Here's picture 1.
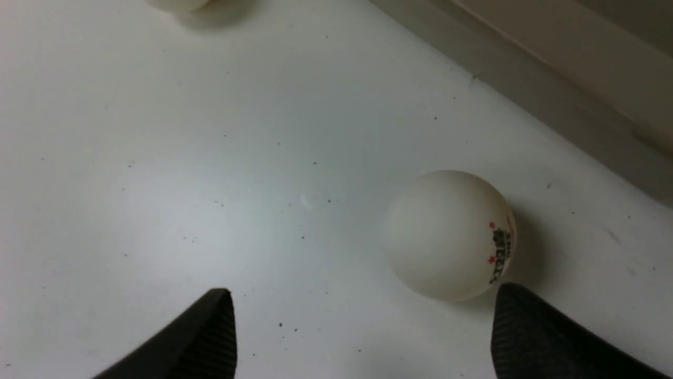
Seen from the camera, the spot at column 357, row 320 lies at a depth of 0.17 m.
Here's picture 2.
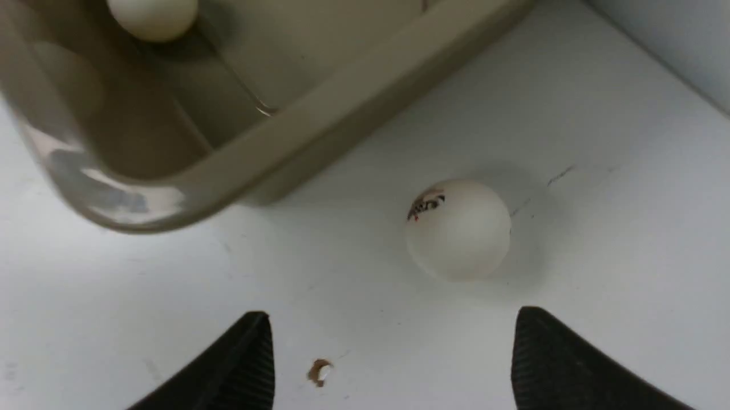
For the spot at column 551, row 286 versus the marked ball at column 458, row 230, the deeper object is the spot at column 551, row 286.
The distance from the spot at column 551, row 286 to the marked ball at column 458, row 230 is 0.06 m.
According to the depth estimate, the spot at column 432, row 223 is 0.20 m from the camera.
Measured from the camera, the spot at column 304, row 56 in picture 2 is 0.28 m away.
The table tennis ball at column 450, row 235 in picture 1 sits 0.14 m from the camera.
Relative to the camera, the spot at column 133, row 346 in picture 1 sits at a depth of 0.18 m.
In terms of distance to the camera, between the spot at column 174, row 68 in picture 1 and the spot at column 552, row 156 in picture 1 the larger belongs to the spot at column 174, row 68 in picture 1.
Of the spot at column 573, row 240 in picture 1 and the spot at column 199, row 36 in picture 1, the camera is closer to the spot at column 573, row 240 in picture 1.
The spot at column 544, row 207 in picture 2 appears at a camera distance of 0.24 m.
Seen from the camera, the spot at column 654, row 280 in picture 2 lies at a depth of 0.22 m.
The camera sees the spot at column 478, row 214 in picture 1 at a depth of 0.14 m.
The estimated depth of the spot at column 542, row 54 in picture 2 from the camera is 0.27 m.
